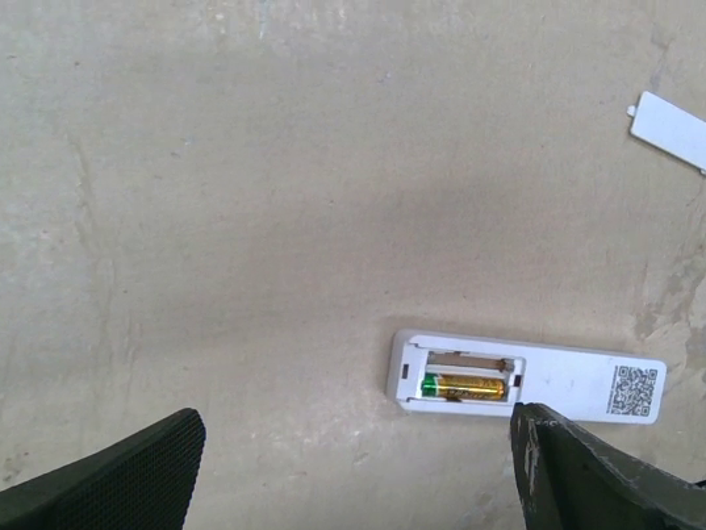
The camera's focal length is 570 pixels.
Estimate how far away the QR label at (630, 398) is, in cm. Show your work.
Physical size ≈ 2.5 cm
Edge pixels: (628, 415), (636, 368)
Size in the image = sqrt((636 - 628)^2 + (415 - 368)^2) = 48 px
Depth = focal length * physical size / size in the image = 570 * 2.5 / 48 = 29.7 cm
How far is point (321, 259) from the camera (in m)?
0.253
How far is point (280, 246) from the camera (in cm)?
24.6
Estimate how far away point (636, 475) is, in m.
0.098
